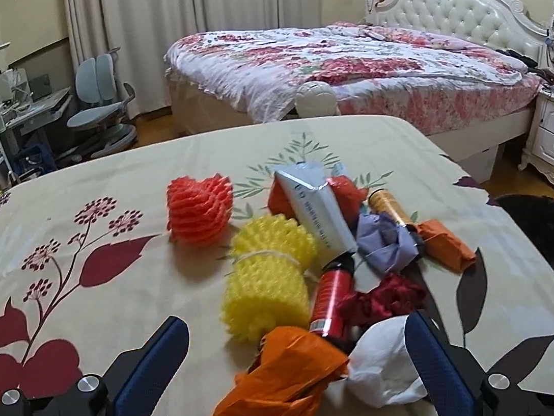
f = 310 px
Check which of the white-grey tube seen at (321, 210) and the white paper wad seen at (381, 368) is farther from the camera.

white-grey tube

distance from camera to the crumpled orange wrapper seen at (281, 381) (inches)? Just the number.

5.1

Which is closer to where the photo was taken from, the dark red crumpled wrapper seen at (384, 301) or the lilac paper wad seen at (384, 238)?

dark red crumpled wrapper

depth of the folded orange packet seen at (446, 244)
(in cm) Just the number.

21.8

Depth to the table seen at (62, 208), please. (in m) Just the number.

0.322

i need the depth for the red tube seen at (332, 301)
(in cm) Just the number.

17.6

